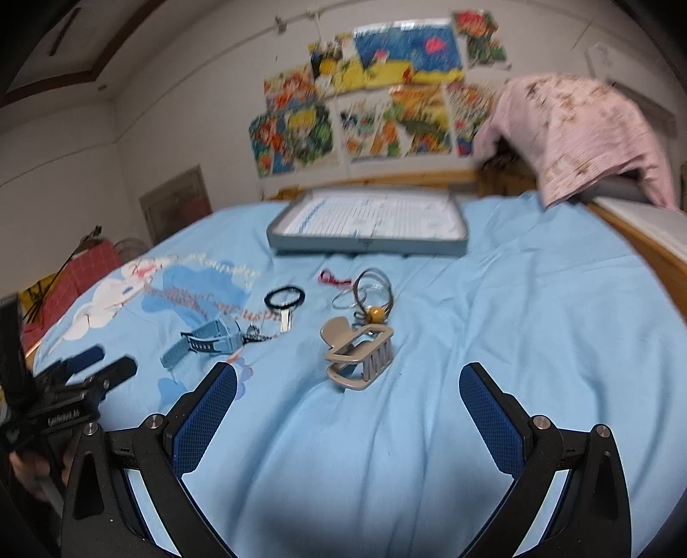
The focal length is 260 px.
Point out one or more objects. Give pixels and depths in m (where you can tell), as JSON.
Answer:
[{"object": "light-blue watch", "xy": [211, 339], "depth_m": 0.282}, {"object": "grey tray", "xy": [365, 247], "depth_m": 0.419}, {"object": "yellow bead", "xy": [376, 313], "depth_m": 0.272}, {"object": "black hair tie", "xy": [284, 297]}, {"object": "red string", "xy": [335, 281]}]

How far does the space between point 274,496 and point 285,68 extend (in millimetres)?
1642

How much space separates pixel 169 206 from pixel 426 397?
227.1 centimetres

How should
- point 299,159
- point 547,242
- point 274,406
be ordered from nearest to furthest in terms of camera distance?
point 274,406
point 547,242
point 299,159

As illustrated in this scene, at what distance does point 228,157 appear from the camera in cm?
139.3

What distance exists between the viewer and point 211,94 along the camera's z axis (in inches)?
46.46

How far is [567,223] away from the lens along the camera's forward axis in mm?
302

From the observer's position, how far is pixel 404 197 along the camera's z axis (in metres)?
0.590

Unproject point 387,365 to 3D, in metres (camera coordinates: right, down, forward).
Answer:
(0.036, 0.065, 0.219)

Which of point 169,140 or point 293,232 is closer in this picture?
point 293,232

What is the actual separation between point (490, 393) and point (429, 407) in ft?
0.384

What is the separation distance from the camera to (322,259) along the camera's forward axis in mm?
452

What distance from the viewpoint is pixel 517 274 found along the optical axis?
264 mm

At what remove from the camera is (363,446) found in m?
0.156

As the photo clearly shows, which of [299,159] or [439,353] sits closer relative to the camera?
[439,353]

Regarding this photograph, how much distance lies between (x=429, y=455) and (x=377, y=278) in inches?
10.05

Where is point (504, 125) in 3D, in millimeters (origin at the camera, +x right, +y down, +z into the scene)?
(435, -452, 523)

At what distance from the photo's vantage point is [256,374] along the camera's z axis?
208 mm
